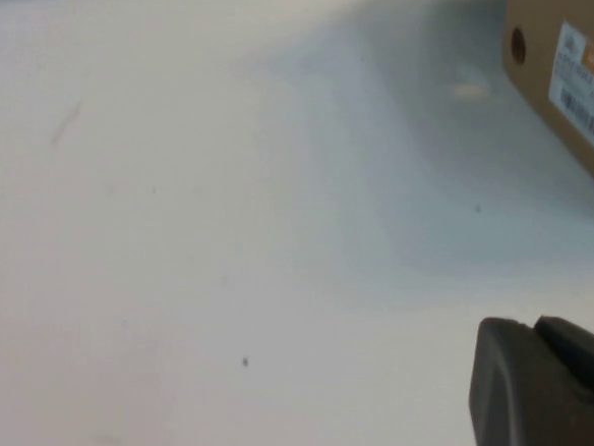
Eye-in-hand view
depth reading for point (x=559, y=181) (mm): 383
depth order point (x=166, y=441) vs point (x=150, y=336) - farther: point (x=150, y=336)
camera depth of point (x=417, y=332) (mm): 296
point (x=570, y=138)/point (x=144, y=301) closer to camera: point (x=144, y=301)
distance from point (x=23, y=32) to point (x=417, y=332) (mm): 519
point (x=23, y=32) depth value (mm): 618
